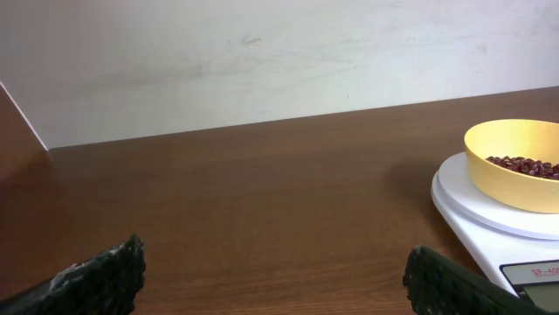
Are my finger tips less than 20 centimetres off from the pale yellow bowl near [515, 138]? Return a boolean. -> false
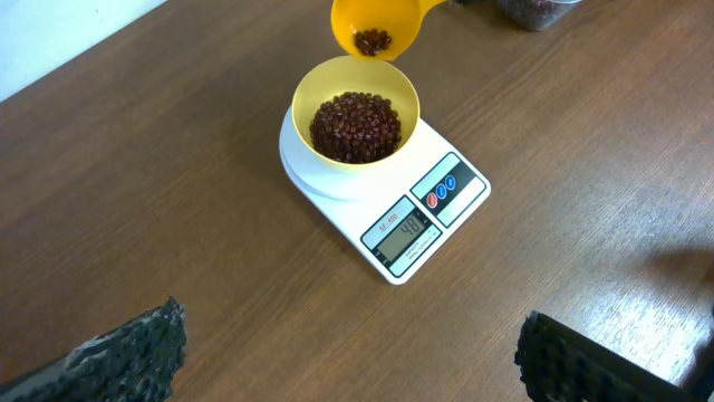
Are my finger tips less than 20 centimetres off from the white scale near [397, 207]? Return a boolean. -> false
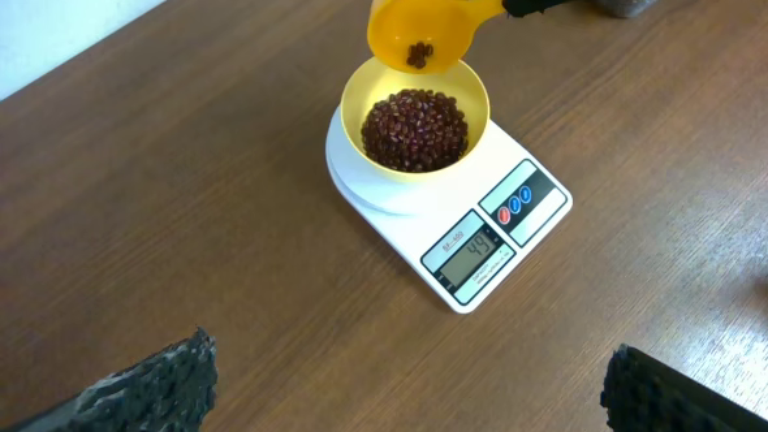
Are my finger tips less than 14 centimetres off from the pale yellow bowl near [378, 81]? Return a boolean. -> false
